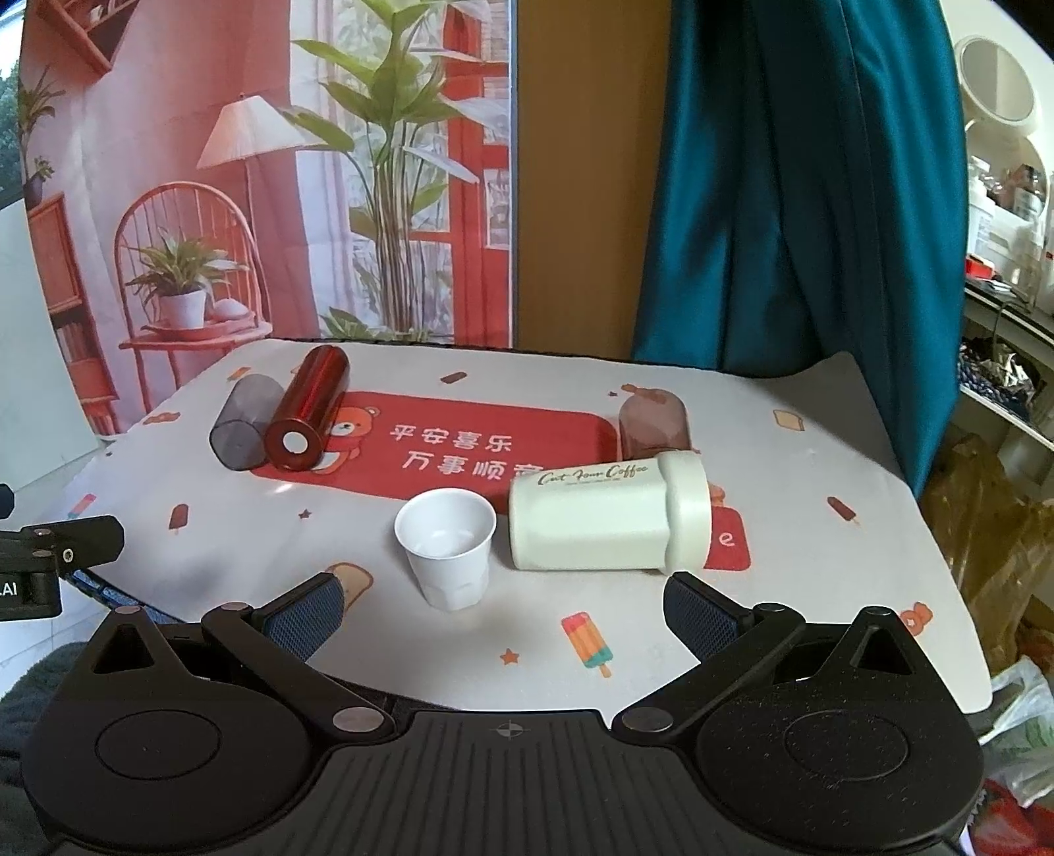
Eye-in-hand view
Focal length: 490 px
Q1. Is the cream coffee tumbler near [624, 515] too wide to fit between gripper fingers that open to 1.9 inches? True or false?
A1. true

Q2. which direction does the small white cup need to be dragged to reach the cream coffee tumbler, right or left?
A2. right

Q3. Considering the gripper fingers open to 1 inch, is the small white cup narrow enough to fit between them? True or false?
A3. false

